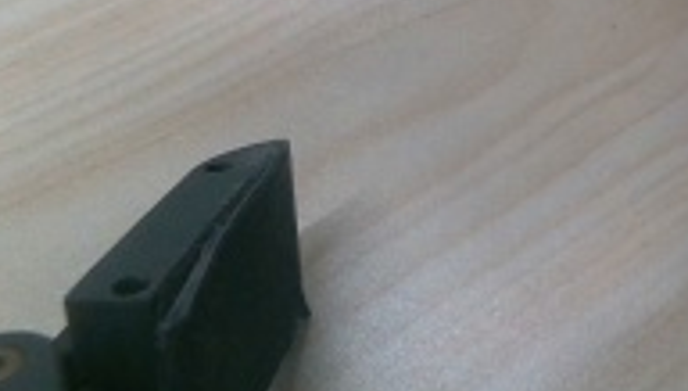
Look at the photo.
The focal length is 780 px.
[INFO] the point at <517, 163> camera depth: 12 centimeters
[INFO] the point at <406, 8> camera distance: 13 centimeters
[INFO] lens-to-point at <679, 84> distance: 12 centimeters
[INFO] estimated 3D distance, the point at <223, 66> to the point at <679, 84>: 7 centimeters
[INFO] estimated depth of the point at <342, 130>: 12 centimeters
[INFO] measured depth of the point at <449, 102>: 12 centimeters
[INFO] the point at <223, 66> z distance from camera: 13 centimeters
